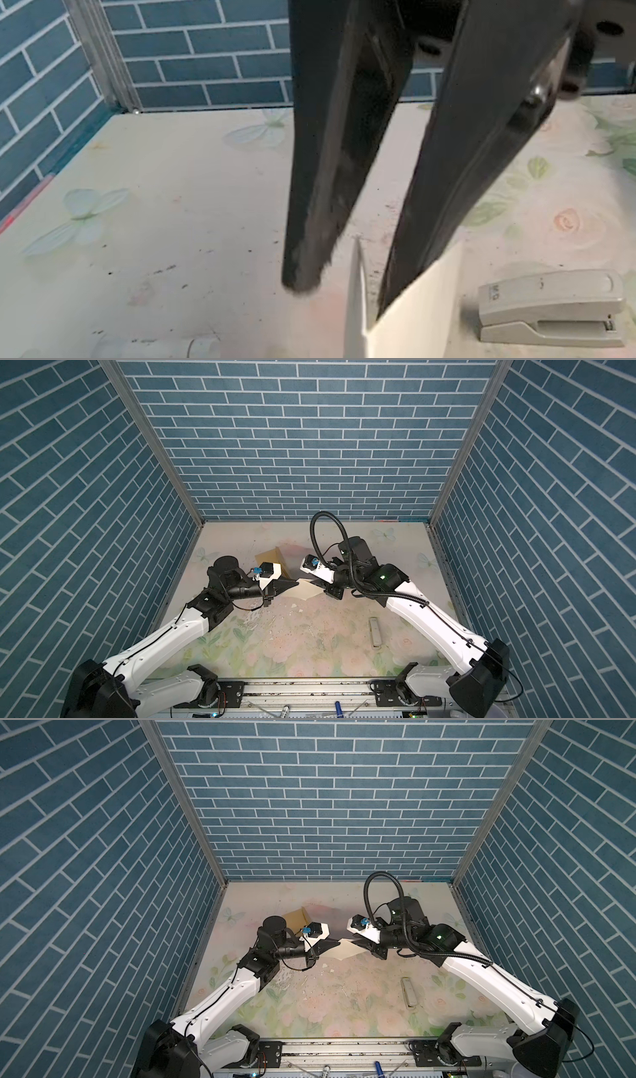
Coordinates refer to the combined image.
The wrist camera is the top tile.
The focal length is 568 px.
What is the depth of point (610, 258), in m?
0.481
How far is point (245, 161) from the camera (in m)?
0.677
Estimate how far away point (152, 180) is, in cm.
67.5
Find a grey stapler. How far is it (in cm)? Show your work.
Pixel: (552, 309)
Opposite edges: (474, 308), (623, 308)
Span in pixels = 623 - 474 = 149 px
True span: about 10.4 cm
Depth = focal length * true span / span in pixels = 568 * 10.4 / 149 = 39.6 cm
